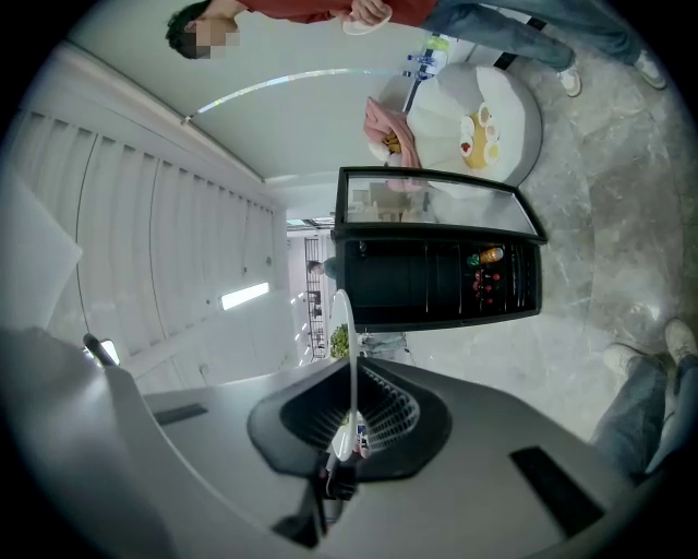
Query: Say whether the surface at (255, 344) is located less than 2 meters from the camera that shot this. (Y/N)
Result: N
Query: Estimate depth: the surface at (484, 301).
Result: approx. 0.70 meters
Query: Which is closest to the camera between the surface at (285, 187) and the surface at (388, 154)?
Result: the surface at (388, 154)
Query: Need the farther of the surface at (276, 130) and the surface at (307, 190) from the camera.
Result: the surface at (307, 190)
